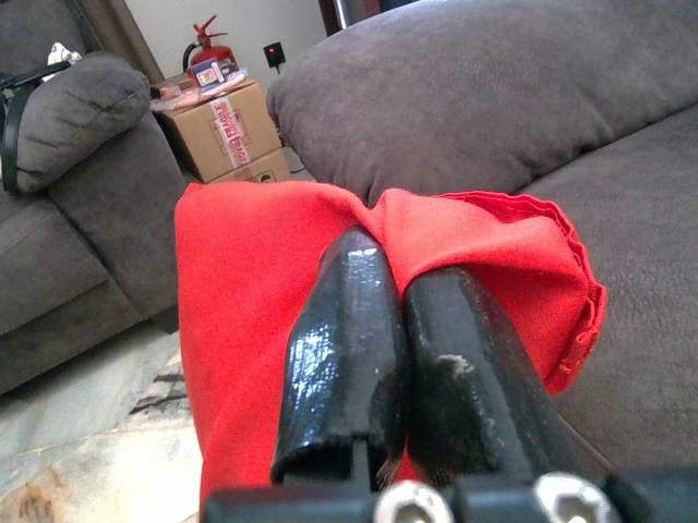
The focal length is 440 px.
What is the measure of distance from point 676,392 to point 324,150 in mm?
280

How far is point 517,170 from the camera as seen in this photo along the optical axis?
0.369 m

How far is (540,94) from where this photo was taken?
37.2 cm

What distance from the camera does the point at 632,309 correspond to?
0.247 metres

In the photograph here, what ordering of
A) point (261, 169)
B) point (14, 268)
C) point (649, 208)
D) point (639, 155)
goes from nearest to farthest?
point (649, 208) < point (639, 155) < point (14, 268) < point (261, 169)

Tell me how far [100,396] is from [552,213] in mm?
1035

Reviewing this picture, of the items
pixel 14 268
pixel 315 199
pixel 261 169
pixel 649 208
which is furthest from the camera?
pixel 261 169

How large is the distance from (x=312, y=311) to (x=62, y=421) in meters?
1.059

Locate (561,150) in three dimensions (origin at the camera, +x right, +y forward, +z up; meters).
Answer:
(0.186, 0.381, 0.094)

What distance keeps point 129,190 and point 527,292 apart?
0.875 m

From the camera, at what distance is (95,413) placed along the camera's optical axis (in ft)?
2.905

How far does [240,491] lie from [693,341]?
25.4cm

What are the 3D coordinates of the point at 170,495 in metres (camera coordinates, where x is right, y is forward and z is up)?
(-0.293, 0.722, -0.390)

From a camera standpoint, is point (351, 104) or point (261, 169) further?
point (261, 169)

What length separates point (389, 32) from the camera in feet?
1.285

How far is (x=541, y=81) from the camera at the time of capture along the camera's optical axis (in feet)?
1.227

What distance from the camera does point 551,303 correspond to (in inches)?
3.38

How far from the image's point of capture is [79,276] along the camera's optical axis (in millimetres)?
835

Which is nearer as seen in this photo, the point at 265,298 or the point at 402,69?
the point at 265,298

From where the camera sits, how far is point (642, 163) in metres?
0.341

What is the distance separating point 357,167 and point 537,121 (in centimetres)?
16.0

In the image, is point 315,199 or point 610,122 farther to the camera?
point 610,122

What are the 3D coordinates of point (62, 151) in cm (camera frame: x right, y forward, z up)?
(-47.2, 72.2, 17.7)
